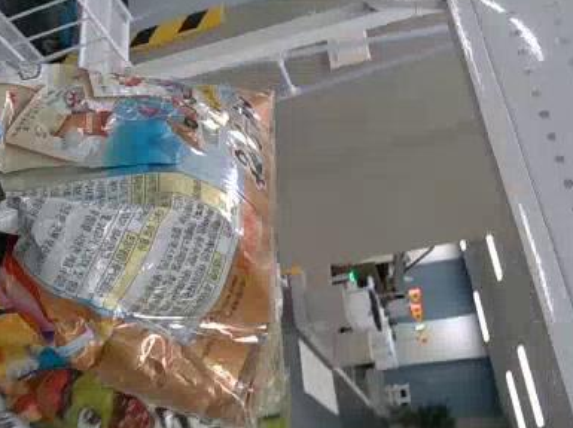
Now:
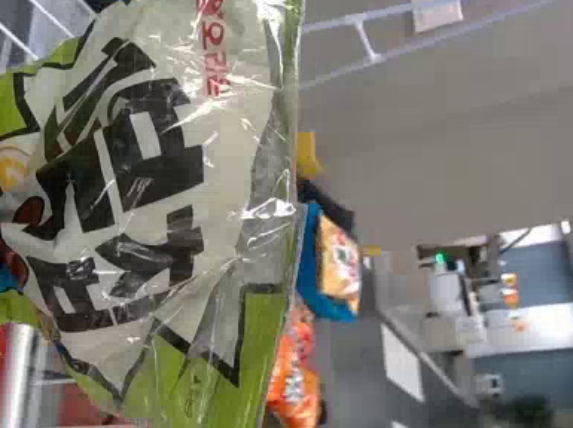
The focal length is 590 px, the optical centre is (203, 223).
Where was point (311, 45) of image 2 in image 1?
[242, 80]
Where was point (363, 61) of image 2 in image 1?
[284, 93]
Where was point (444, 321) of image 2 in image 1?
[356, 336]
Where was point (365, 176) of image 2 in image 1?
[285, 199]
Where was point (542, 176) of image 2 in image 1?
[441, 201]
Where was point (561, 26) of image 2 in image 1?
[454, 70]
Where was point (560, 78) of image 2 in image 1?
[454, 115]
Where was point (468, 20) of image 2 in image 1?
[374, 60]
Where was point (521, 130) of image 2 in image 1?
[422, 160]
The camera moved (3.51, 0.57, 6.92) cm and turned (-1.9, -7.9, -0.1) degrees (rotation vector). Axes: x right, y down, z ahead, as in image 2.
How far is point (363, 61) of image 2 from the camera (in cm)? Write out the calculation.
In image 1: (284, 93)
Lens distortion: small
Corrected for the turn = (284, 93) rotated by (1.9, 7.9, 0.1) degrees = (370, 68)
Parallax in x = 370 - 363 = 7 px, too small to triangulate
Depth ≈ 149.6 cm
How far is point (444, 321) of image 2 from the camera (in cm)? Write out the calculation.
In image 1: (356, 336)
Lens distortion: small
Corrected for the turn = (356, 336) rotated by (1.9, 7.9, 0.1) degrees = (445, 321)
Parallax in x = 445 - 444 = 1 px, too small to triangulate
Depth ≈ 618.6 cm
